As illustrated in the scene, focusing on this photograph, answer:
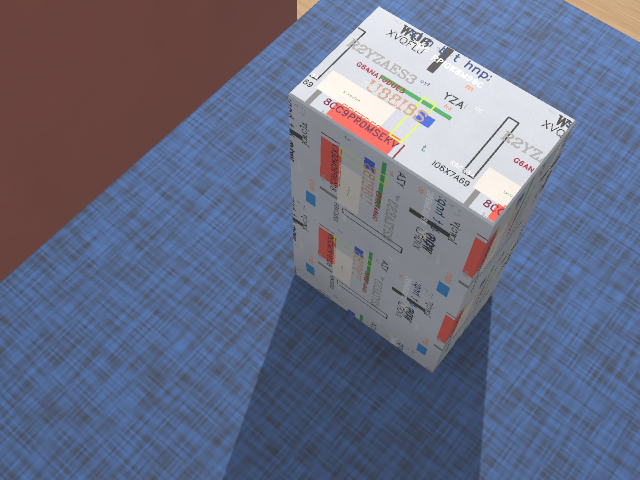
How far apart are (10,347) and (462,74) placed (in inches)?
11.12

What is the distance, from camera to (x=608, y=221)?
0.48 meters

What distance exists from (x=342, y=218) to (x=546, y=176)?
3.60 inches

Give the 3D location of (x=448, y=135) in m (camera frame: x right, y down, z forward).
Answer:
(0.049, -0.040, 0.307)

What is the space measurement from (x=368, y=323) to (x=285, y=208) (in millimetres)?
90

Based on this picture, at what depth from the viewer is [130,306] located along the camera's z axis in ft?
1.47

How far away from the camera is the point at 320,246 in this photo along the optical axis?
405 millimetres

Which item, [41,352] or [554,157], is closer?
[554,157]

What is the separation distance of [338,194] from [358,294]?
8.4 centimetres

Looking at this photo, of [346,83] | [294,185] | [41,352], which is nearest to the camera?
[346,83]

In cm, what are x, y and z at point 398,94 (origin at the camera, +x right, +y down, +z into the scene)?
(3.1, -5.8, 31.6)

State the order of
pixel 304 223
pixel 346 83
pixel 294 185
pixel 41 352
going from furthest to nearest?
pixel 41 352 → pixel 304 223 → pixel 294 185 → pixel 346 83

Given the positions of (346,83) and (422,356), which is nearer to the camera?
(346,83)

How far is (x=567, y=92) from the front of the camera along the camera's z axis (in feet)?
1.72

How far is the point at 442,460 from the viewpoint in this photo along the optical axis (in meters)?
0.41

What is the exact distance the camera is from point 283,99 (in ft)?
1.70

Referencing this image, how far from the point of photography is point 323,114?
31.1 centimetres

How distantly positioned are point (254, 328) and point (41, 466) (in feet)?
0.42

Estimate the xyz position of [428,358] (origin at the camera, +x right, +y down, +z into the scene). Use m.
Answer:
(0.057, 0.062, 0.419)

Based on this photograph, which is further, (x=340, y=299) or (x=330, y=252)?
(x=340, y=299)

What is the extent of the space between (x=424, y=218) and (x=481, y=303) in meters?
0.13

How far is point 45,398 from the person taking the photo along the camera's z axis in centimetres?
42.2

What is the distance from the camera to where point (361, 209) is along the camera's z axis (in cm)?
34.6
